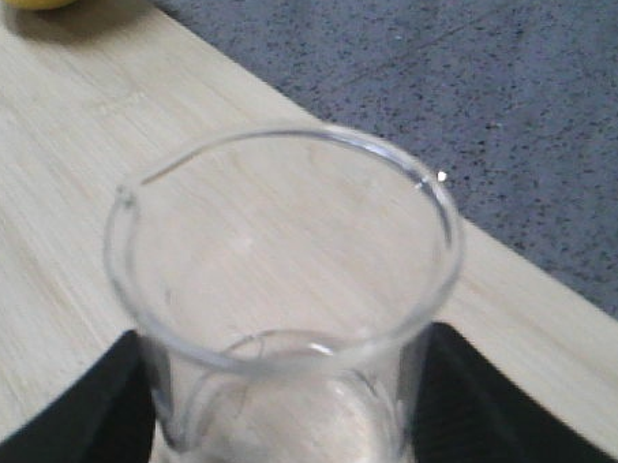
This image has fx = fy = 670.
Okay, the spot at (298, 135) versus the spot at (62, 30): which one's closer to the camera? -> The spot at (298, 135), it seems.
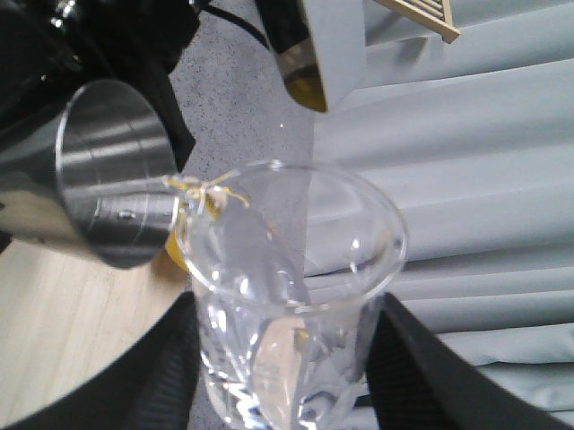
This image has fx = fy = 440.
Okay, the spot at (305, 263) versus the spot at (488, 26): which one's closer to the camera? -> The spot at (305, 263), it seems.
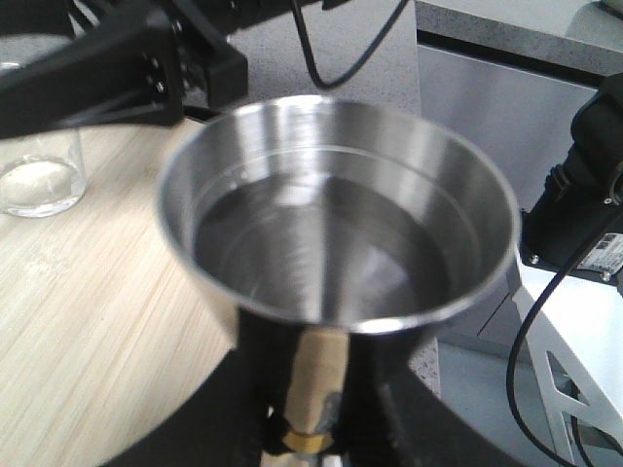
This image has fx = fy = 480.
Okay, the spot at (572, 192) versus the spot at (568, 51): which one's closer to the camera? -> The spot at (572, 192), it seems.
